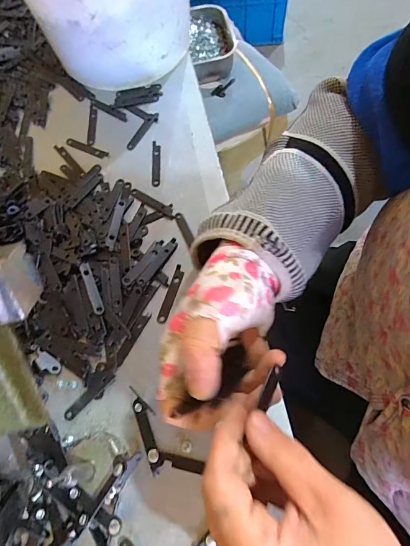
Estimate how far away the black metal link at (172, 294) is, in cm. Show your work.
Opposite edges: (180, 264), (158, 323)
True span ≈ 5.5 cm
Span in pixels = √((180 - 158)² + (323 - 264)²) = 63 px
Focal length ≈ 370 px
Distance = focal length × true span / span in pixels = 370 × 5.5 / 63 = 32.3 cm
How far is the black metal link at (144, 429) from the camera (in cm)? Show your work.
Opposite edges: (136, 397), (157, 468)
True span ≈ 5.7 cm
Span in pixels = √((157 - 136)² + (468 - 397)²) = 74 px
Distance = focal length × true span / span in pixels = 370 × 5.7 / 74 = 28.5 cm
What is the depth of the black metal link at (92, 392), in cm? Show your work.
Opposite edges: (112, 369), (68, 421)
True span ≈ 5.5 cm
Span in pixels = √((112 - 68)² + (421 - 369)²) = 68 px
Distance = focal length × true span / span in pixels = 370 × 5.5 / 68 = 29.9 cm
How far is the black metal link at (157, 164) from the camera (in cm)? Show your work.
Opposite edges: (155, 141), (155, 187)
True span ≈ 4.7 cm
Span in pixels = 187 - 141 = 46 px
Distance = focal length × true span / span in pixels = 370 × 4.7 / 46 = 37.8 cm
